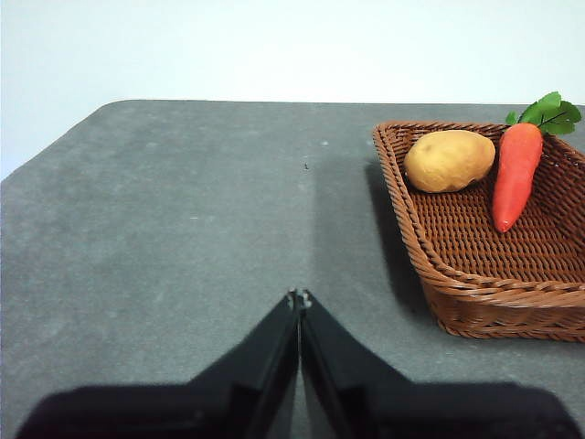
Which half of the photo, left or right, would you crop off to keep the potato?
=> left
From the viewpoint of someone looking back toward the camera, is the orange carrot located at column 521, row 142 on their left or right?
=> left
